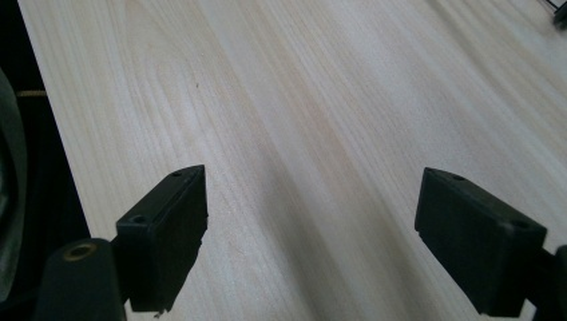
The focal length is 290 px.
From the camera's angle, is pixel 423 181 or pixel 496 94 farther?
pixel 496 94

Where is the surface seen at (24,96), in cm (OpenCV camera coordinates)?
(-26.5, -6.5, 29.6)

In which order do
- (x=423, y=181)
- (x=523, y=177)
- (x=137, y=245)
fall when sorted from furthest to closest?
(x=523, y=177) → (x=423, y=181) → (x=137, y=245)

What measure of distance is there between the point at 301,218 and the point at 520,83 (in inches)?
4.43

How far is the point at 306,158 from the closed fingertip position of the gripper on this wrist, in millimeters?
26

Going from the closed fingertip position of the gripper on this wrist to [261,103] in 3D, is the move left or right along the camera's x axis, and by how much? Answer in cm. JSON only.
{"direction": "left", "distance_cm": 2.0}

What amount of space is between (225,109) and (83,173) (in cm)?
8.8

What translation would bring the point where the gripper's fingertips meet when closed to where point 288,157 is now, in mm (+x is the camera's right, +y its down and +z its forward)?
(-6, -8, 27)

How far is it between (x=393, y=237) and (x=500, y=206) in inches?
2.34

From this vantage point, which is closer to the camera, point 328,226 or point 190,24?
point 328,226

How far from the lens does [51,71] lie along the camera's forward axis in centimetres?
17.8

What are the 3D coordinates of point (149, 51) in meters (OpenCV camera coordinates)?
(-0.077, -0.063, 0.167)

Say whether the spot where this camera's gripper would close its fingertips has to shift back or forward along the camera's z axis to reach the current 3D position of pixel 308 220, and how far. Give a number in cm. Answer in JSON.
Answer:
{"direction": "forward", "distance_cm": 2.0}

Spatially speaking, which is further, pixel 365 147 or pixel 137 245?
pixel 365 147

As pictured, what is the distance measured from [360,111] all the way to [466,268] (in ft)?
0.266

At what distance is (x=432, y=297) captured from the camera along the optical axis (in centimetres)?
11.7

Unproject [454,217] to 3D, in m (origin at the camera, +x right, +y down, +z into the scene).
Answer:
(0.046, 0.016, 0.078)

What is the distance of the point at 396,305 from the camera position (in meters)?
0.119

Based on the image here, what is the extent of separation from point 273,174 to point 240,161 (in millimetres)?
18

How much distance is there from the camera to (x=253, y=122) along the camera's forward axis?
14.6cm

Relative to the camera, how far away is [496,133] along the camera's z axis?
0.405ft

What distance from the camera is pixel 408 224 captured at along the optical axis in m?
0.124

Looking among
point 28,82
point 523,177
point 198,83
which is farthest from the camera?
point 28,82

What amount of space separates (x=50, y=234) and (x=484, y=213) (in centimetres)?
32.2

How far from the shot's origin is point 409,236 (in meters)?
0.123

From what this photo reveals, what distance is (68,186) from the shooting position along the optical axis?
0.866 feet

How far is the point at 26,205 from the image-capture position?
0.258 metres
